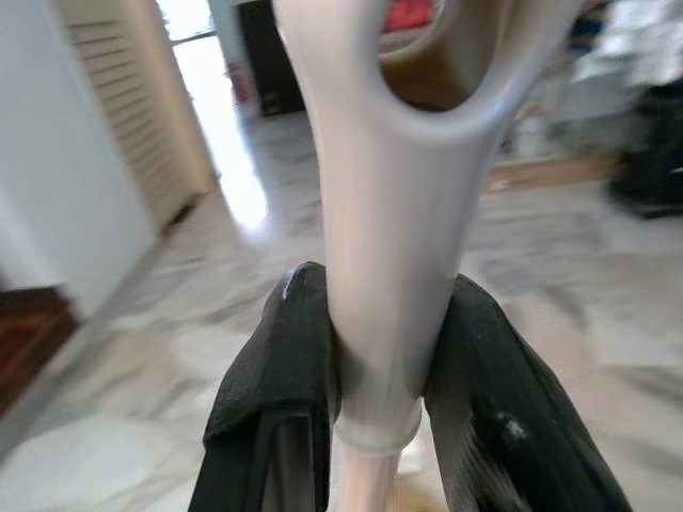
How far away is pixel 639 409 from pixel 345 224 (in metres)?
1.089

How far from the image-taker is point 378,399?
0.084 m

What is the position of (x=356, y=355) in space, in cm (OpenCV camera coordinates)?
(0.2, 1.8, 7.6)

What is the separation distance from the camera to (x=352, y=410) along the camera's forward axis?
0.089 m

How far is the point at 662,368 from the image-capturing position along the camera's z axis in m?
0.957

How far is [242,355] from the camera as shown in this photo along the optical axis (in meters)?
0.066

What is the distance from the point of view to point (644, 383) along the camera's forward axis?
937mm

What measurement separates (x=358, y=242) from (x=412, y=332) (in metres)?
0.020

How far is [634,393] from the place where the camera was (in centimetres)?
92.4

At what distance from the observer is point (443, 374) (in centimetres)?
7.4

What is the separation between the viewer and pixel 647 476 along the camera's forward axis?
0.820 meters

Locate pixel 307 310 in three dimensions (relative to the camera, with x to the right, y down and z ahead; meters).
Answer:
(-0.006, 0.009, 0.071)

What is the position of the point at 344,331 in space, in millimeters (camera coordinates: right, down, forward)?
(0, 13, 74)

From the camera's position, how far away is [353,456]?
11.1cm

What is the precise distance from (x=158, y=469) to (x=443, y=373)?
1.085 meters
